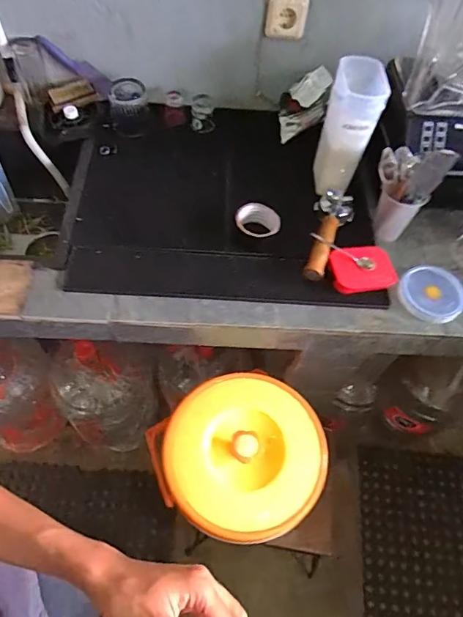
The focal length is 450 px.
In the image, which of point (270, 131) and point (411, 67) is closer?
point (411, 67)

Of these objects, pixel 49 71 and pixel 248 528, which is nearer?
pixel 248 528

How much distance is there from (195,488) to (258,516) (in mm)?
118

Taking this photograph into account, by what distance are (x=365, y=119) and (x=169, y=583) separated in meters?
0.766

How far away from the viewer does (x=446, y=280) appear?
2.812ft

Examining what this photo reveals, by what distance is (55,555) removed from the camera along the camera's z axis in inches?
16.31

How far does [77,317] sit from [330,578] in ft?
3.664

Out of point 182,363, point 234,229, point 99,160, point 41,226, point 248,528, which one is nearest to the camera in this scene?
point 248,528

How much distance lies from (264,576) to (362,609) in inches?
11.51

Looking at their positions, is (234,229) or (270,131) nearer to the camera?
(234,229)

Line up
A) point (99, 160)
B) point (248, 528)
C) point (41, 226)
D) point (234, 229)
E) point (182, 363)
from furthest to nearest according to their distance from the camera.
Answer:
point (182, 363), point (41, 226), point (99, 160), point (234, 229), point (248, 528)

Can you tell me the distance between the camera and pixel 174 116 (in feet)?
3.494

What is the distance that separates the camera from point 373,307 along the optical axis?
828mm

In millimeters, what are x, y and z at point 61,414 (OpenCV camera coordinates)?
(-508, 315, 1346)

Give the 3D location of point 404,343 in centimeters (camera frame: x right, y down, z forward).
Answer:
(31.7, 6.4, 82.7)

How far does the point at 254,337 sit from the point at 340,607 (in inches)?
38.40

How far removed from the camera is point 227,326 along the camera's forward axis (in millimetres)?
797

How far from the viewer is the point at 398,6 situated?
88.5 cm

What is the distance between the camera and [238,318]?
799 mm

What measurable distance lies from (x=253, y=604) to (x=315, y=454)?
0.789m

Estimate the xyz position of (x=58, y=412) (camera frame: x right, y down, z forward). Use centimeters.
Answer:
(-52.0, 31.1, 135.7)

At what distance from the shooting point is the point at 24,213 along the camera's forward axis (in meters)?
1.138

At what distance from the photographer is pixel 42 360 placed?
4.143ft
